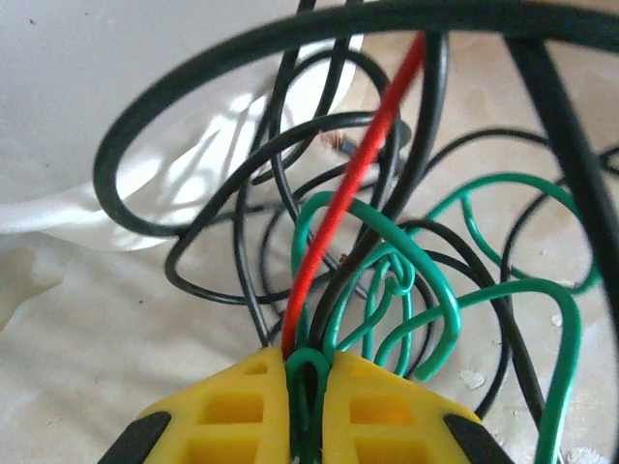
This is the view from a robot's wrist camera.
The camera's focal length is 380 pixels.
> How far from the camera would you say the beige speckled tabletop seen at (87, 319) is?
(A) 140 mm (B) 311 mm (C) 208 mm
A
> Could you estimate how far the shallow white plastic tray seen at (87, 87) is from the camera?
(A) 81 mm (B) 169 mm
B
> I want to know how far pixel (464, 329) is from the camera.
(A) 85 mm (B) 133 mm
B
> Depth to pixel (496, 231), please.
(A) 100 mm (B) 143 mm
B
> distance from camera to pixel (55, 101)?
(A) 801 mm (B) 1754 mm (C) 366 mm (D) 167 mm
D
> How far away from the viewer does pixel (343, 354) sit?
(A) 52 mm (B) 90 mm
B
> Tell me the distance between the shallow white plastic tray seen at (87, 87) and the beige speckled tabletop seen at (87, 319).
(A) 57 mm (B) 103 mm
B
> Pixel (496, 231) to pixel (55, 101), how far?
(A) 194 mm (B) 732 mm (C) 1423 mm (D) 377 mm
A
